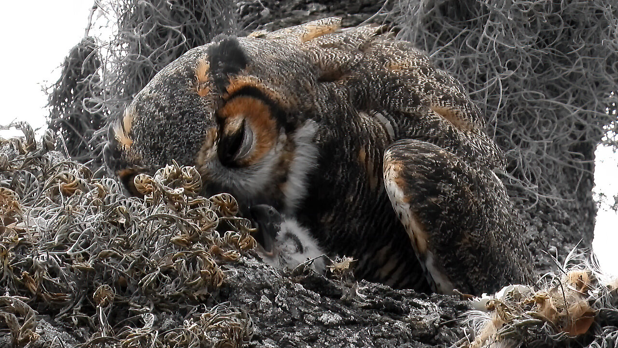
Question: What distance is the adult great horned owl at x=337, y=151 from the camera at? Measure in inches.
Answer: That's 30.3 inches.

